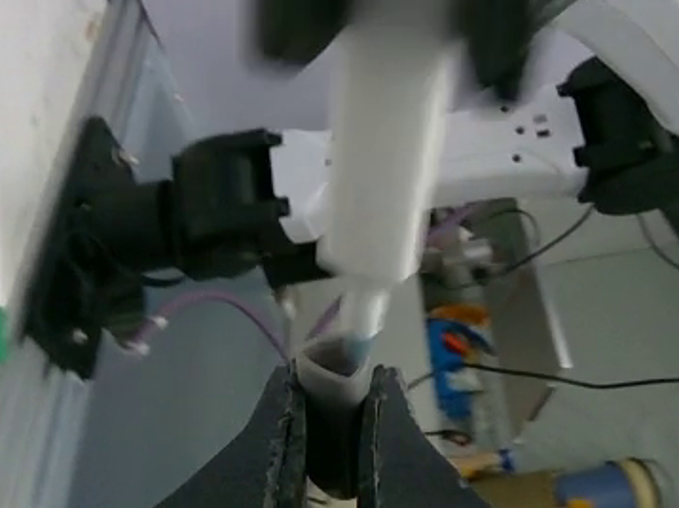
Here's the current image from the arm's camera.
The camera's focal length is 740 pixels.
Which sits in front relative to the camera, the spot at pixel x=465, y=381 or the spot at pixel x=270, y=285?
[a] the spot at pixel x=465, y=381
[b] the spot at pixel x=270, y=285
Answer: [b]
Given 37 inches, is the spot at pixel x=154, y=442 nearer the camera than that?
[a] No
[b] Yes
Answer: [b]
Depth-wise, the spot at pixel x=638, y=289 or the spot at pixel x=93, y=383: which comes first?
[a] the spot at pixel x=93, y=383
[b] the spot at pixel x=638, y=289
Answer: [a]
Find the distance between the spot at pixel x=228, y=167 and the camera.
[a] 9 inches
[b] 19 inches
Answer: [b]
